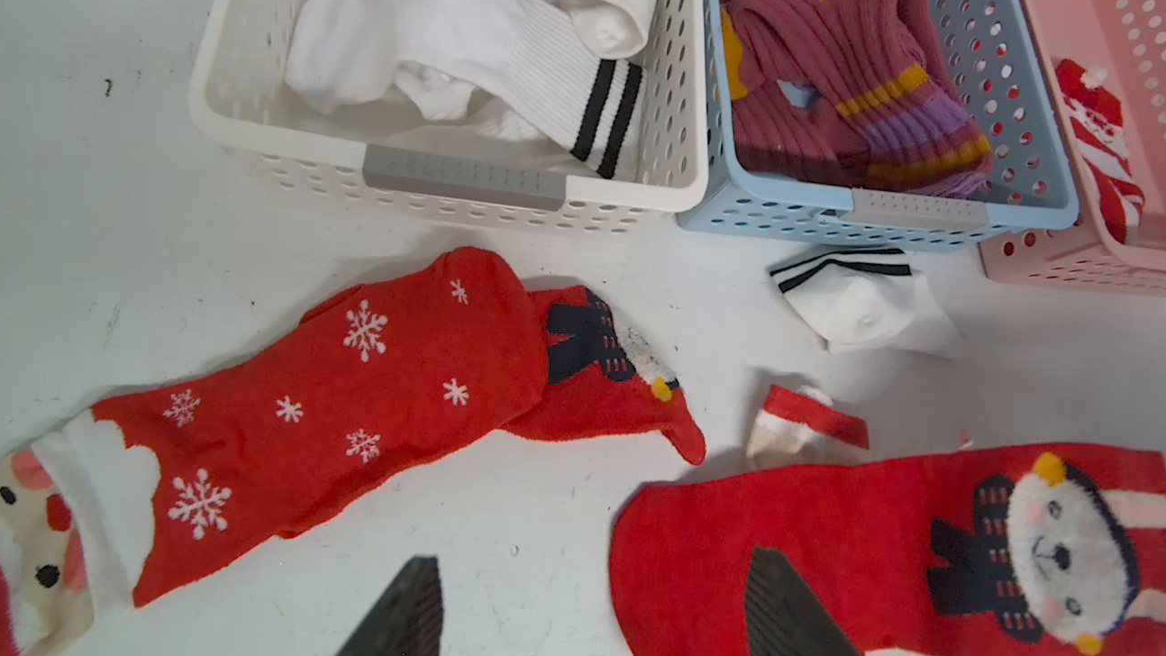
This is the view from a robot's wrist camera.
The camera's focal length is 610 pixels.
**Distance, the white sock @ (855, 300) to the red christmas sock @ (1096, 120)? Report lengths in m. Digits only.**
0.289

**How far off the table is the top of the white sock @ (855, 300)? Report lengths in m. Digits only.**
0.035

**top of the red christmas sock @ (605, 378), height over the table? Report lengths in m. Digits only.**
0.038

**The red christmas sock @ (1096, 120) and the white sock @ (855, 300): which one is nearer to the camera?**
white sock

